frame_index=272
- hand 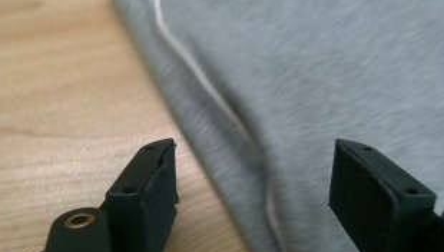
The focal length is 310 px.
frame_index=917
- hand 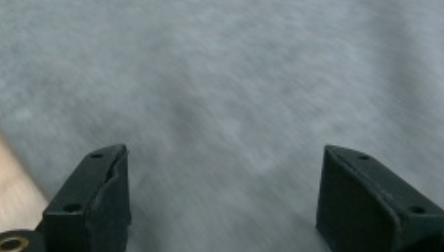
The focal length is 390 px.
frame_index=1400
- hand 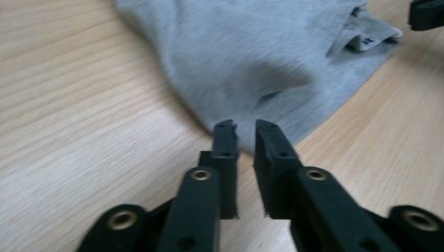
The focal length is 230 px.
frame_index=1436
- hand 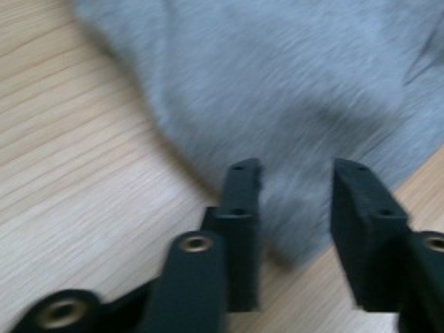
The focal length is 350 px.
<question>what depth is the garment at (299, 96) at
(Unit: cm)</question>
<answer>12.5</answer>
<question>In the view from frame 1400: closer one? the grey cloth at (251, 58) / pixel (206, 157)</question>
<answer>pixel (206, 157)</answer>
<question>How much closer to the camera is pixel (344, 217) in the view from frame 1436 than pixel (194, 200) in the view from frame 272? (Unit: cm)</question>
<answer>2.9</answer>
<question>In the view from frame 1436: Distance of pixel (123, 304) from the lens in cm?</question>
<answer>6.8</answer>
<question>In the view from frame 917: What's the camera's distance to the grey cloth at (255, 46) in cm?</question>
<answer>14.1</answer>
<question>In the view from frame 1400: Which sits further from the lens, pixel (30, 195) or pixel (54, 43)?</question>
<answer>pixel (54, 43)</answer>
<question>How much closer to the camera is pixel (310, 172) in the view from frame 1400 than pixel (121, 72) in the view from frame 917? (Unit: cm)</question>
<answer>5.1</answer>
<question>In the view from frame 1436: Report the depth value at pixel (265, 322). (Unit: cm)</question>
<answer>11.3</answer>
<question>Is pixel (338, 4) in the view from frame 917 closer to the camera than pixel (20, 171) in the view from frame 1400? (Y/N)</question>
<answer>N</answer>
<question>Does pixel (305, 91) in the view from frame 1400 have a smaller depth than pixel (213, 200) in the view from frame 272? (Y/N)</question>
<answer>N</answer>
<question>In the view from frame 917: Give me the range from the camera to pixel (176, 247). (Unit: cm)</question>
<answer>9.0</answer>
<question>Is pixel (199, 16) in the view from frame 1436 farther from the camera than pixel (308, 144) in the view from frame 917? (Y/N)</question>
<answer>Y</answer>
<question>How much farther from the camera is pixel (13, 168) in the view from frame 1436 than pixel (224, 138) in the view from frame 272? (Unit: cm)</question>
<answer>2.6</answer>
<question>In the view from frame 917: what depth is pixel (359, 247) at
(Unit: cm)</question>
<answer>7.8</answer>
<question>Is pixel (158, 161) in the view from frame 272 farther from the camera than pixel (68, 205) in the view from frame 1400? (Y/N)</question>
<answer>N</answer>
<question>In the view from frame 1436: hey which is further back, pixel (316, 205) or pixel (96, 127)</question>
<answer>pixel (96, 127)</answer>
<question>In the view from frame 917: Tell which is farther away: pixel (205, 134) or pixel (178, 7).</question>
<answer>pixel (178, 7)</answer>
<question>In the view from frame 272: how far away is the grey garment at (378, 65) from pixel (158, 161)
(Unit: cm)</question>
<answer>11.8</answer>
